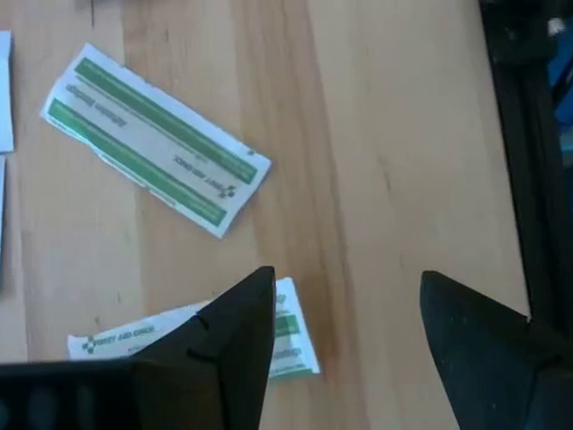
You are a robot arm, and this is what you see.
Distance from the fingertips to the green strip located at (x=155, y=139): 10 centimetres.
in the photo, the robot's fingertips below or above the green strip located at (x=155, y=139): Below.
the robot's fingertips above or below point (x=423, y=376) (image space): Above.
